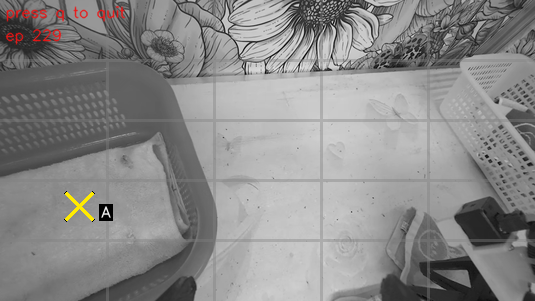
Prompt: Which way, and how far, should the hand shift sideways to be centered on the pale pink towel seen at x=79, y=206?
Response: 0.241 m left to line up with the pale pink towel seen at x=79, y=206.

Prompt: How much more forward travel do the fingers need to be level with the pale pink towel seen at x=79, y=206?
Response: Around 0.149 m forward.

